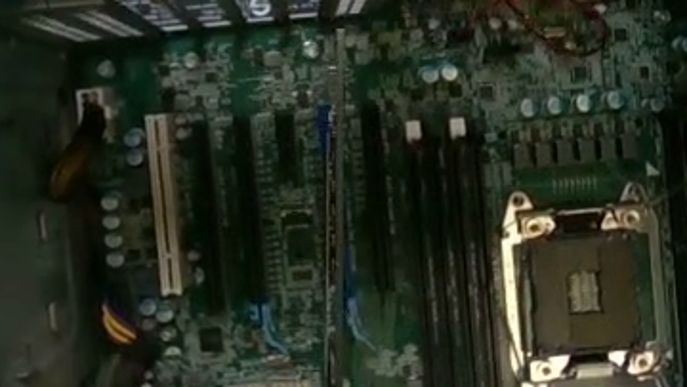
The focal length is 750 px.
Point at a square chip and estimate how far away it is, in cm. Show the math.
Location: (581, 277)
Opposite edges: (579, 237), (587, 353)
Span in the image = sqrt((587 - 579)**2 + (353 - 237)**2) = 116 px
Actual span ~ 5.7 cm
Distance from the camera = focal length * actual span / span in the image = 750 * 5.7 / 116 = 36.9 cm
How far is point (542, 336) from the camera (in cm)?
36.5
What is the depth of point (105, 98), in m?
0.355
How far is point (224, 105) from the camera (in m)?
0.370
